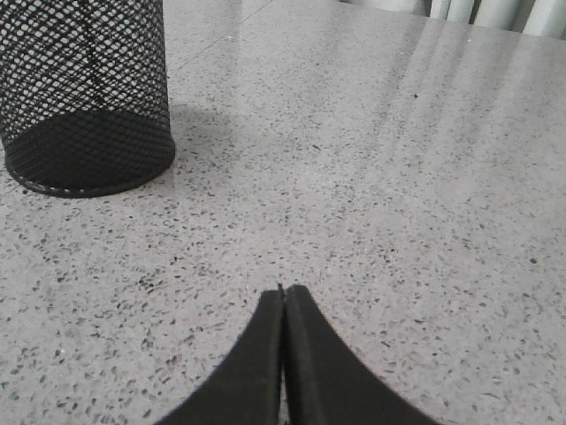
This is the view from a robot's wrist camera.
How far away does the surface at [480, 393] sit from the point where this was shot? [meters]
0.15 m
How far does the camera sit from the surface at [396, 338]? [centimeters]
16 cm
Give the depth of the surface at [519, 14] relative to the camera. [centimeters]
55 cm
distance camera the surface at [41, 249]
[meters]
0.18 m
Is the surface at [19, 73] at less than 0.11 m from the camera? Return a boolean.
False
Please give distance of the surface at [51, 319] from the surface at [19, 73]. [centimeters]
10 cm
